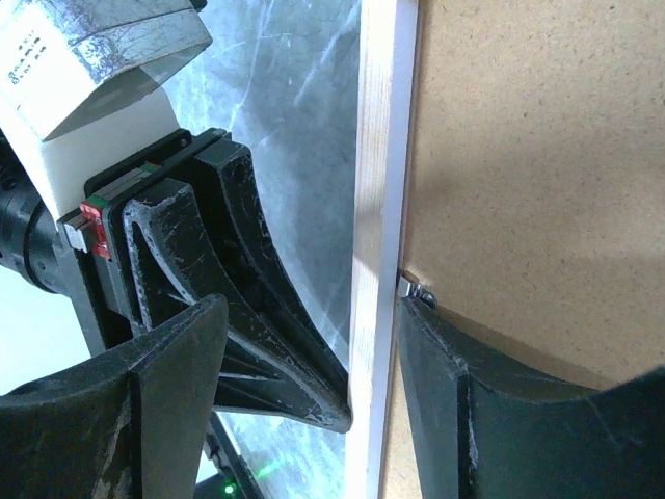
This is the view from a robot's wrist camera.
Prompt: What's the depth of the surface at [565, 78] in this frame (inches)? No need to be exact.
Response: about 4in

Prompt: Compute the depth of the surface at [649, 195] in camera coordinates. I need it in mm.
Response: about 85mm

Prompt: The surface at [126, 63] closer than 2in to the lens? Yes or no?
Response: no

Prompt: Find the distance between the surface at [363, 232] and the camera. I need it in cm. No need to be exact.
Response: about 15cm

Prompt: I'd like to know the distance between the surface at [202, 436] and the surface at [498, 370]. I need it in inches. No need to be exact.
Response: about 3in

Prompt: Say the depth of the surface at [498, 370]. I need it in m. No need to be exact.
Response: about 0.08m

